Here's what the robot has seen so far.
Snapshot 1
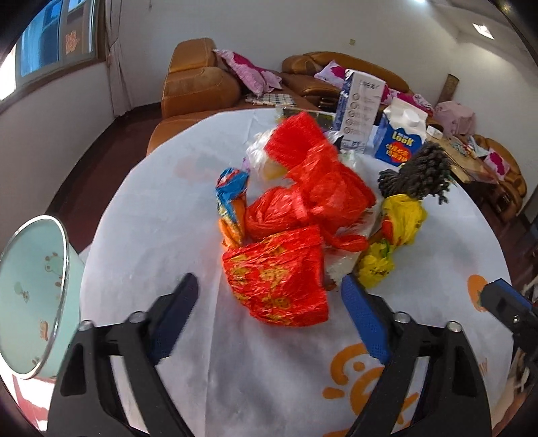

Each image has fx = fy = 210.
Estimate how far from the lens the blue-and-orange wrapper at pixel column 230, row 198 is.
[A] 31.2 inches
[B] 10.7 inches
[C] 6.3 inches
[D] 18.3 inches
C
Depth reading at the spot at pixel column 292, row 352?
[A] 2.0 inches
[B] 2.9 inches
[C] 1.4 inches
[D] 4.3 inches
D
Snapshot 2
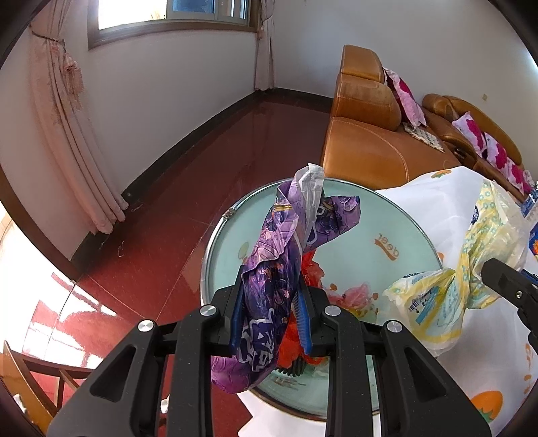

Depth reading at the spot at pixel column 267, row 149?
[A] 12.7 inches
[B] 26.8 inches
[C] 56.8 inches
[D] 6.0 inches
C
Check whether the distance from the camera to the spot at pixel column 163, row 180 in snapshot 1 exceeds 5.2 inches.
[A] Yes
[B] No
A
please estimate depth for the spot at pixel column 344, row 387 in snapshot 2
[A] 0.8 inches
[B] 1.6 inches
B
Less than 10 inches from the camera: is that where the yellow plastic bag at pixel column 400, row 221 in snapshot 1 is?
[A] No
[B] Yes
B
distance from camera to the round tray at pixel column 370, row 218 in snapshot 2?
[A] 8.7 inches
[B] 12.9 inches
A
